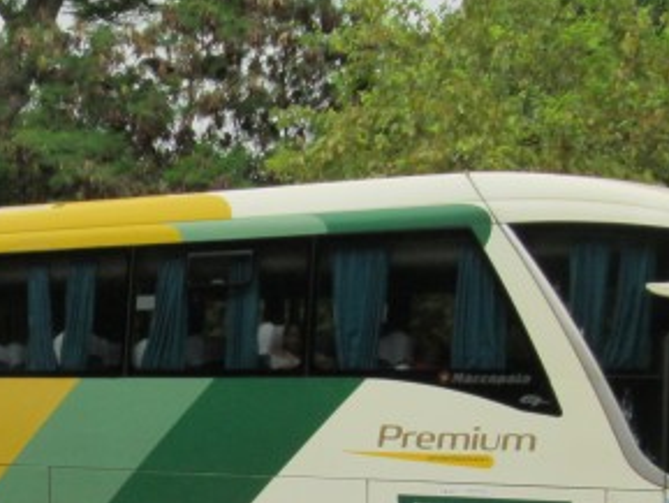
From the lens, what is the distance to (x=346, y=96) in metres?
20.2

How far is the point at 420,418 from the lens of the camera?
12104 millimetres

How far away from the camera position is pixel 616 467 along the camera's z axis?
37.1 feet

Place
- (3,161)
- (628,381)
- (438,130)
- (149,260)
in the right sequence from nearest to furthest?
1. (628,381)
2. (149,260)
3. (438,130)
4. (3,161)

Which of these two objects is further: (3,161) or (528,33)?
(3,161)

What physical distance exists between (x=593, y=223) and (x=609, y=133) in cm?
519

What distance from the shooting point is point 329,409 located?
1254 centimetres

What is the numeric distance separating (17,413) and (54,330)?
0.74m

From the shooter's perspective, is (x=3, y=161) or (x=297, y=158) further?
(x=3, y=161)

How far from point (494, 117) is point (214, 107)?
34.5 ft

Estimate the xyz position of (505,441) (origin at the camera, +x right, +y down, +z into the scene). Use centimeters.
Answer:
(110, 122, 1172)

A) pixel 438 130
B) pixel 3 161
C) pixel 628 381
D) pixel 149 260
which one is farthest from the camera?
pixel 3 161

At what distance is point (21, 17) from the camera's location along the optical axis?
2933 centimetres

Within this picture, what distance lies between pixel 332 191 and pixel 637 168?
14.7ft

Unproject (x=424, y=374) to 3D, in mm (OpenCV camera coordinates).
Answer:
(600, 817, 12120)

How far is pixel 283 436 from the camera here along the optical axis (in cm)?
1274

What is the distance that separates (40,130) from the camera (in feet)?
86.2

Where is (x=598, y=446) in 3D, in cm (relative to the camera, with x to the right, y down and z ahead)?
(164, 121, 1137)

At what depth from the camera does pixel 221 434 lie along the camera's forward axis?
513 inches

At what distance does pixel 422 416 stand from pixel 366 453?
0.51 metres

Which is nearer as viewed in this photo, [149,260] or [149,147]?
[149,260]

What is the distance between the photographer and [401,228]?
488 inches

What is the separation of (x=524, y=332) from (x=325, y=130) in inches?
339
